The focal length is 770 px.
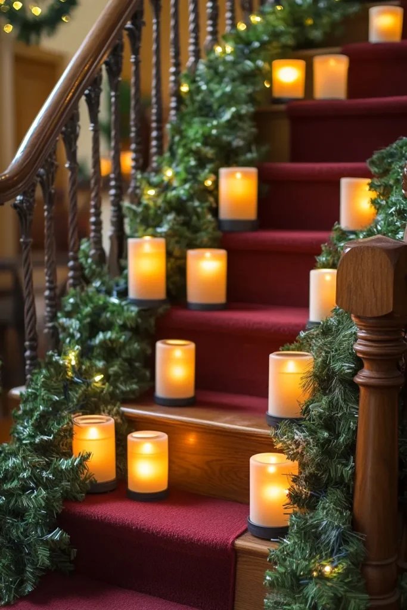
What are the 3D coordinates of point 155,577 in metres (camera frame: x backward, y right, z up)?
(-1.87, -0.12, -0.66)

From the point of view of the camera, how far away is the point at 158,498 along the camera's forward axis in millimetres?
2010

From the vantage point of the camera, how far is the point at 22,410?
7.13 ft

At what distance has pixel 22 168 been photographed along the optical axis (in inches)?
87.5

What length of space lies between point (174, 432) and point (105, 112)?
5.67m

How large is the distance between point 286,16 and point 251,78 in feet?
1.11

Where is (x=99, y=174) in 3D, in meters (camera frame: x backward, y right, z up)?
(-2.54, -0.34, 0.43)

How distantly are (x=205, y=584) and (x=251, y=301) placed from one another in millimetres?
1039

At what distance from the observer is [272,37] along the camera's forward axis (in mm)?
2934

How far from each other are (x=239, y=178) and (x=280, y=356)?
85 cm

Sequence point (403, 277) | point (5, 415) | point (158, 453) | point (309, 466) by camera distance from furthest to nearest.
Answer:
point (5, 415) > point (158, 453) > point (309, 466) > point (403, 277)

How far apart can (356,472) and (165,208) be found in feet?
4.50

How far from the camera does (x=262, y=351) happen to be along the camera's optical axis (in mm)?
2285

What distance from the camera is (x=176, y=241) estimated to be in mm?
2520

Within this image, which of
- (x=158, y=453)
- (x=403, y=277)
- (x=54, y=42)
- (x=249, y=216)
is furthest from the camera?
(x=54, y=42)

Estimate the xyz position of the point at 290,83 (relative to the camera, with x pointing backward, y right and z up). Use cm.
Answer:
(-286, 32, 82)

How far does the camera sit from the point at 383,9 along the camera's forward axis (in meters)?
2.87

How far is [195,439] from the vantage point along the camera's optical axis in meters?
2.08

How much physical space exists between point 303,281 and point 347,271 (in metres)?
1.14

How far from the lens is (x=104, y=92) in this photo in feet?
23.3

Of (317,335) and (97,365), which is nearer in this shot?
(317,335)

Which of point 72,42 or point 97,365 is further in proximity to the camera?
point 72,42
